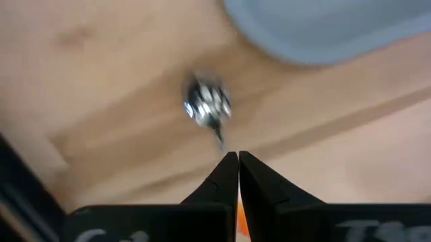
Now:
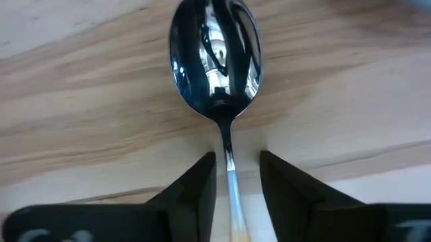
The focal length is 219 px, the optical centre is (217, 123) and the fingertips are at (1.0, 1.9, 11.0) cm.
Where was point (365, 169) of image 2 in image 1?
[299, 144]
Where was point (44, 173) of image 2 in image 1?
[115, 175]
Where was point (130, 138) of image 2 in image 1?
[164, 145]
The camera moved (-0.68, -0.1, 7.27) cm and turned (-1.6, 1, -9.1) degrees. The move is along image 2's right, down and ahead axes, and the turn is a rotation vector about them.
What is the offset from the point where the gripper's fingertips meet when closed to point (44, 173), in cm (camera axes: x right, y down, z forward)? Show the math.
Match in image 1: (115, 175)
Lens distortion: small
Without the rotation = (115, 175) rotated by (1.6, -1, 9.1) degrees = (104, 152)
Shift in x = 104 − 44 = 60 px
Pixels from centre = 104 − 217 = -113 px
Depth = (focal length × move right − pixels from centre × move ahead) ÷ shift = (219 × (-0.68) − (-113) × 7.27) ÷ 60 = (-148.92 − (-821.51)) ÷ 60 = 672.59 ÷ 60 = 11.2 cm
Right of the camera ≈ -9.0 cm
Down from the camera ≈ 2.6 cm
Offset = (right, down, depth) − fingertips = (-9.0, 2.6, 11.2) − (1.0, 1.9, 11.0) = (-10.0, 0.7, 0.2) cm
Would the fingertips close on that exact spot? no
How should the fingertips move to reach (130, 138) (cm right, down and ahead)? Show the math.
Match in image 1: (164, 145)
Lens distortion: small
Without the rotation = (164, 145) rotated by (1.6, -1, 9.1) degrees = (158, 130)
Shift in x = 158 − 130 = 28 px
Pixels from centre = 158 − 217 = -59 px
Depth = (focal length × move right − pixels from centre × move ahead) ÷ shift = (219 × (-0.68) − (-59) × 7.27) ÷ 28 = (-148.92 − (-428.93)) ÷ 28 = 280.01 ÷ 28 = 10.0 cm
Right of the camera = (x − centre x) × depth ÷ focal length = (130 − 217) × 10.0 ÷ 219 = -4.0 cm
Down from the camera = (y − centre y) × depth ÷ focal length = (138 − 123) × 10.0 ÷ 219 = 0.7 cm
Offset = (right, down, depth) − fingertips = (-4.0, 0.7, 10.0) − (1.0, 1.9, 11.0) = (-5.0, -1.2, -1.0) cm
Would the fingertips close on that exact spot? maybe
